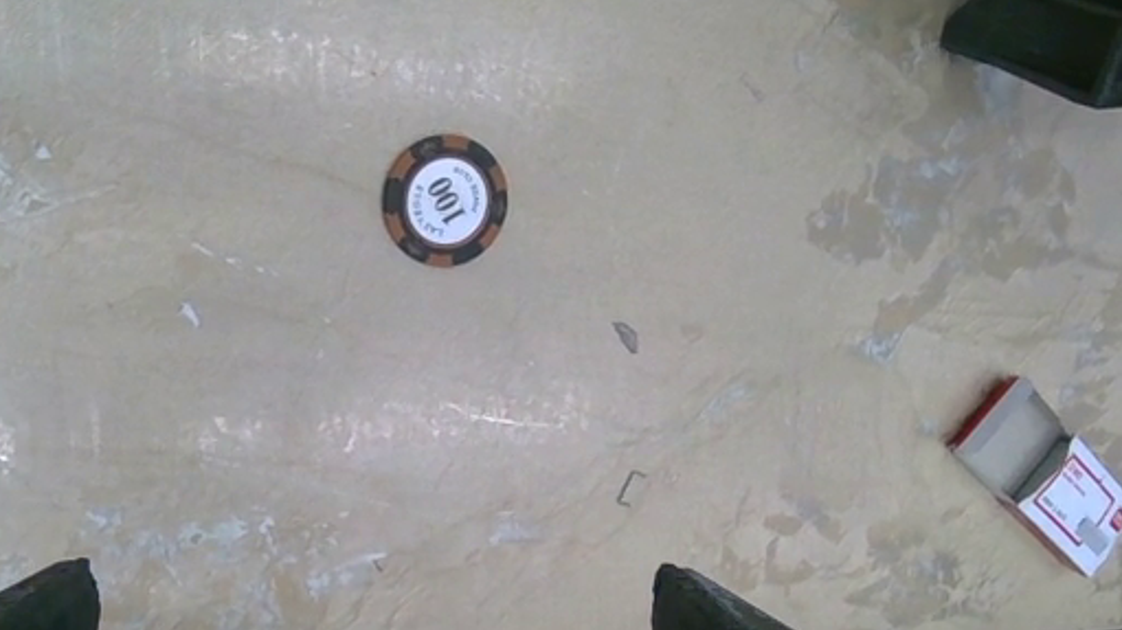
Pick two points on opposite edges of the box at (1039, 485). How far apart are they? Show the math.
True size ~ 4.1 cm
Edge pixels: (1013, 510), (1083, 444)
Apparent size = sqrt((1083 - 1013)**2 + (510 - 444)**2) = 96 px
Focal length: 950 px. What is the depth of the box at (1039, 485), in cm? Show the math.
Distance from the camera = focal length * true size / apparent size = 950 * 4.1 / 96 = 40.6 cm
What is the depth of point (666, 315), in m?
0.329
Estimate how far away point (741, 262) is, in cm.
33.2
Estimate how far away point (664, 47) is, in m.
0.298
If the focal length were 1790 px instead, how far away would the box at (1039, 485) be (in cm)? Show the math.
Distance from the camera = focal length * true size / apparent size = 1790 * 4.1 / 96 = 76.4 cm
